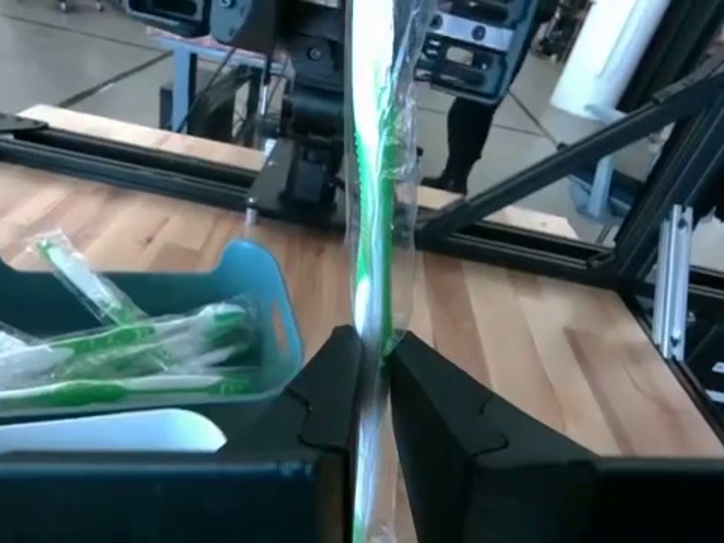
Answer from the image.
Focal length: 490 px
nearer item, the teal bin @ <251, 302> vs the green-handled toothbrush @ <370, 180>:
The green-handled toothbrush
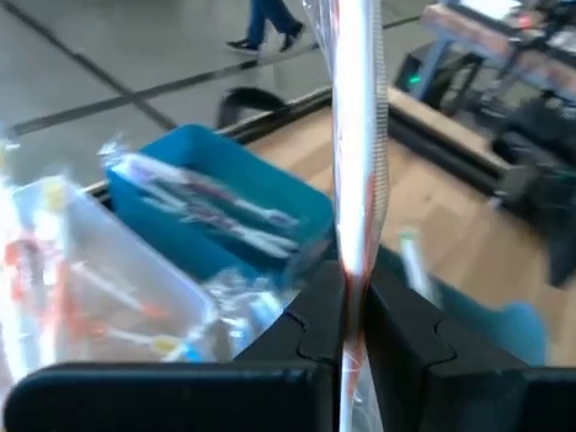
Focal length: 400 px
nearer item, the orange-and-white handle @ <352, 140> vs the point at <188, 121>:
The orange-and-white handle @ <352, 140>
